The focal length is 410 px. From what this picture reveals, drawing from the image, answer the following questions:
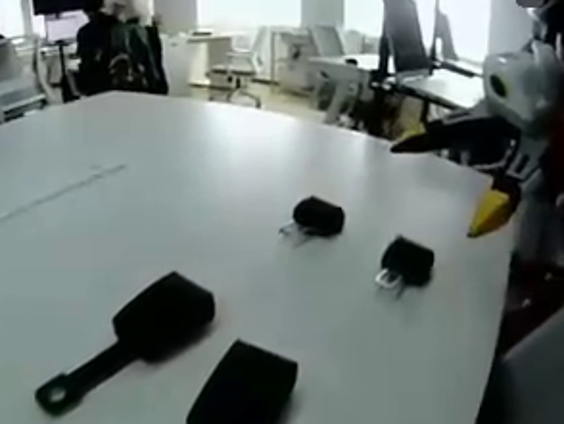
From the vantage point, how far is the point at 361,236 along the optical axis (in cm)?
47.1

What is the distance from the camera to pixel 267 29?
14.689 ft

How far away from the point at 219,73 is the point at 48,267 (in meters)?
4.30

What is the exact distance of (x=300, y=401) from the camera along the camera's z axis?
0.27 meters

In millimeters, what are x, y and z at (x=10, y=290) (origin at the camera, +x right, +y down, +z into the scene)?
(-266, 74, 332)

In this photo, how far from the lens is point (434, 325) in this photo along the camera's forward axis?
1.140ft

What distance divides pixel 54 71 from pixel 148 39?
1.30m

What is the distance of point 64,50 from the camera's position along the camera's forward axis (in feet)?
11.35

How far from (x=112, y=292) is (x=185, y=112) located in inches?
26.86

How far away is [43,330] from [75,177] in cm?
35.0

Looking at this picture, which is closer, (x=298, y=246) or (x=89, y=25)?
(x=298, y=246)

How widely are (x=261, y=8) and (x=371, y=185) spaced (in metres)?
4.70

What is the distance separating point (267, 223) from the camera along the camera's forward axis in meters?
0.48

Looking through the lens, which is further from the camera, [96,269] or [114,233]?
[114,233]

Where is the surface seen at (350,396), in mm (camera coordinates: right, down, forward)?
(55, 130, 273)

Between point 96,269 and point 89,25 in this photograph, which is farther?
point 89,25

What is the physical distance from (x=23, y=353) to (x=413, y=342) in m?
0.33

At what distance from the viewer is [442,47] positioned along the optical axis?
1597 millimetres

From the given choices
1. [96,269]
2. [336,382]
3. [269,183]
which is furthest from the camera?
[269,183]

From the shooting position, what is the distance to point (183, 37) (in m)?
4.10

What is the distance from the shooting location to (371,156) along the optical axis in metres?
0.73

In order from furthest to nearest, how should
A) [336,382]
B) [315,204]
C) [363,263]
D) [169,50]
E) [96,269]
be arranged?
[169,50] → [315,204] → [363,263] → [96,269] → [336,382]

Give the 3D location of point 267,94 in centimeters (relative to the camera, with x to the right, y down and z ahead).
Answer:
(-11.0, -125.1, 424.9)
